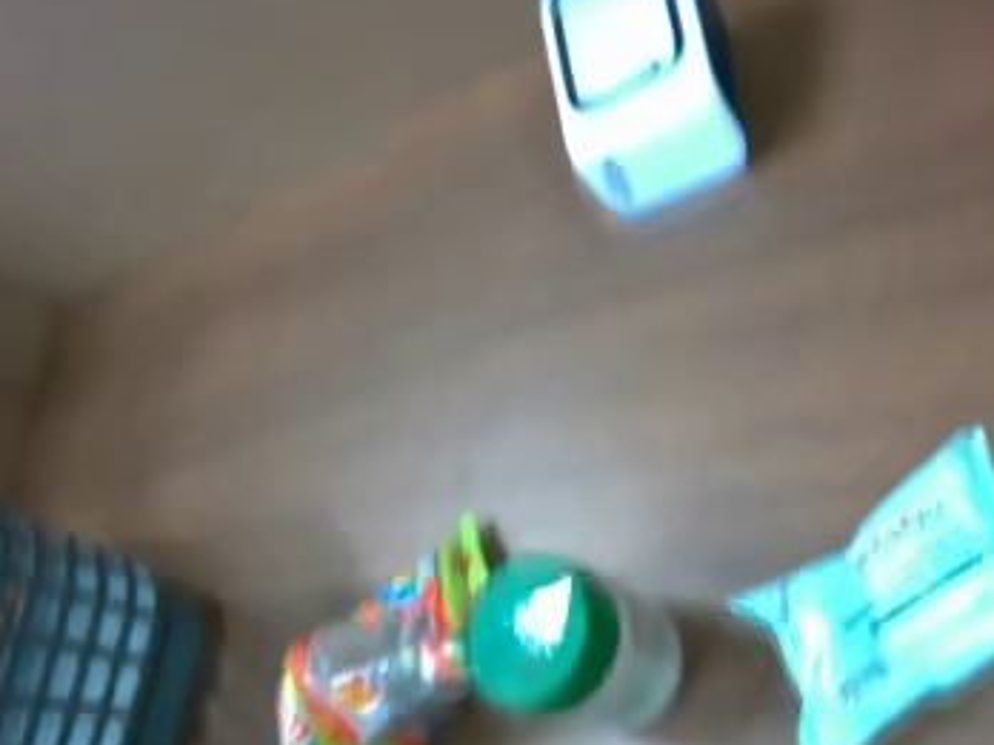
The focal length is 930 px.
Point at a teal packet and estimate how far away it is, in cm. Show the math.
Pixel: (955, 586)
Edges: (869, 518), (967, 686)
Apparent size = sqrt((967 - 869)**2 + (686 - 518)**2) = 194 px
Real size ~ 7.3 cm
Depth = focal length * real size / apparent size = 930 * 7.3 / 194 = 35.0 cm
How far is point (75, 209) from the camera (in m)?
0.884
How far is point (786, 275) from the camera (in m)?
0.476
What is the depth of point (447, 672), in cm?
44.3
